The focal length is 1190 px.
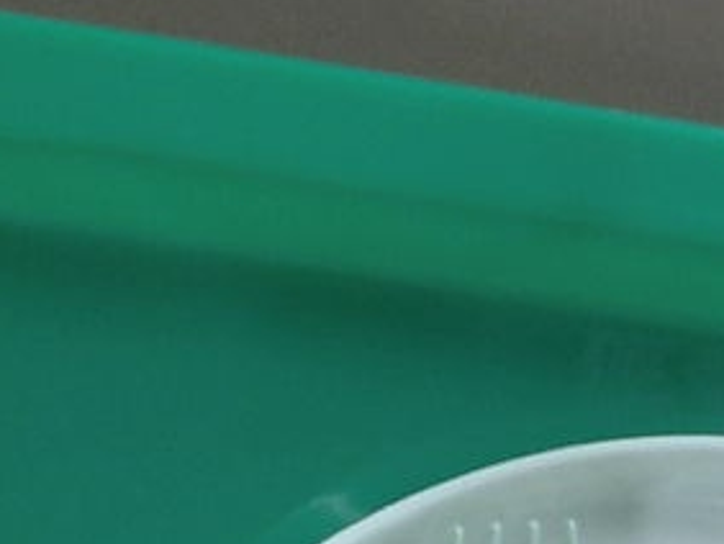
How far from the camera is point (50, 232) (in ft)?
0.561

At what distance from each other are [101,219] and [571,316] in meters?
0.068

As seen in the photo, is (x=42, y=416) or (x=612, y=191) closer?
(x=612, y=191)

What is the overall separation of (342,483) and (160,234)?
0.044m

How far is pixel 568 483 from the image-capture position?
6.46 inches

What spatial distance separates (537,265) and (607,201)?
19 mm

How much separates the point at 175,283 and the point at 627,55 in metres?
0.075

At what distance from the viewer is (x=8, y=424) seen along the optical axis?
0.569 ft

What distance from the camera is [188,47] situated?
14.4 centimetres

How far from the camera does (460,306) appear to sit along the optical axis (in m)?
0.172

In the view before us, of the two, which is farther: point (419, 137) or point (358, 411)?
point (358, 411)

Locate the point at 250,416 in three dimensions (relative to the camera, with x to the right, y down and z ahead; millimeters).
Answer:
(-16, 21, 173)

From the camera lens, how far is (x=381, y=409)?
173 millimetres

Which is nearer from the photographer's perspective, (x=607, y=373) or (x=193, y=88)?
(x=193, y=88)

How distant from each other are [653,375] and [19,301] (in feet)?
0.301

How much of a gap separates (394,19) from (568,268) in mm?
47

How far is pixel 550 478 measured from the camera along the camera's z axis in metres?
0.164

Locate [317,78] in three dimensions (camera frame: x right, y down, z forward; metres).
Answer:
(-0.005, -0.023, 0.143)

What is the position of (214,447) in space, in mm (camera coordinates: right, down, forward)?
(-21, 25, 173)

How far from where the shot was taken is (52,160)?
0.150m

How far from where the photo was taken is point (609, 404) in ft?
0.568
